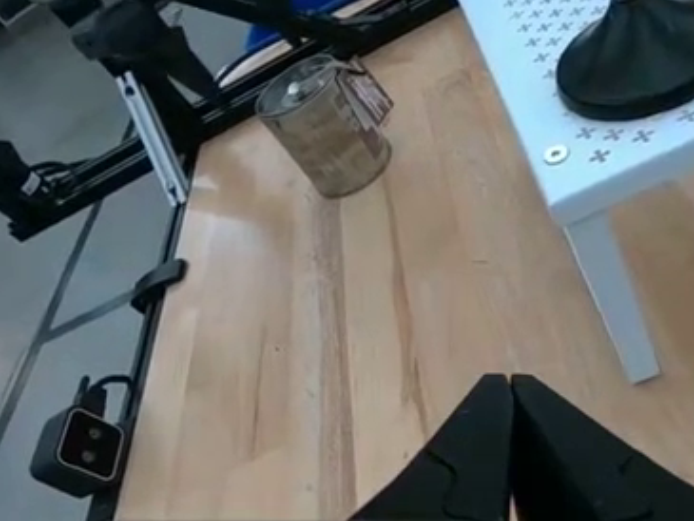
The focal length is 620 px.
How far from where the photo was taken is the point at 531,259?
37.9cm

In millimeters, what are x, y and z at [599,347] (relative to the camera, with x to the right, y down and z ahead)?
(135, 46, 312)

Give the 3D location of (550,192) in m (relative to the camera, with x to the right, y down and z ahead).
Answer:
(0.071, -0.024, 0.209)

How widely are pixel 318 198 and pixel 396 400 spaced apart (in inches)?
9.64

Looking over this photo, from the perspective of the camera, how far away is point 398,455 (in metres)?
0.34

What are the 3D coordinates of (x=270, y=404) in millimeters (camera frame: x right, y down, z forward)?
(-49, 97, 421)

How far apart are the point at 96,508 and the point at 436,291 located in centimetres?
27.7

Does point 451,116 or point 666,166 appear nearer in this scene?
point 666,166

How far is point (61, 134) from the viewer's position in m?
3.74

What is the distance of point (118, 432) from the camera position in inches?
18.32

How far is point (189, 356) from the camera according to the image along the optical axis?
50.6 cm

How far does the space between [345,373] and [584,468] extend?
0.34 meters

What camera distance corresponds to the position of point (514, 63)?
0.28m

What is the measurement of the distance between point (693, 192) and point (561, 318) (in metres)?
0.11

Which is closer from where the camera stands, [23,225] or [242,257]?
[242,257]

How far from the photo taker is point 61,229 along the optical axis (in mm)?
3154

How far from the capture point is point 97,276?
8.631 feet

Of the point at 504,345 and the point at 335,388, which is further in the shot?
the point at 335,388

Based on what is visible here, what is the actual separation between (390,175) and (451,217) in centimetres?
9.5

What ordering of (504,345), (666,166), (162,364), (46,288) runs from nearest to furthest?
(666,166) < (504,345) < (162,364) < (46,288)

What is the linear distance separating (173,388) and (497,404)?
0.44 metres

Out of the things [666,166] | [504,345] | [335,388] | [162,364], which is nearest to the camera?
[666,166]

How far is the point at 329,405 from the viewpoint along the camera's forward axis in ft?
1.28
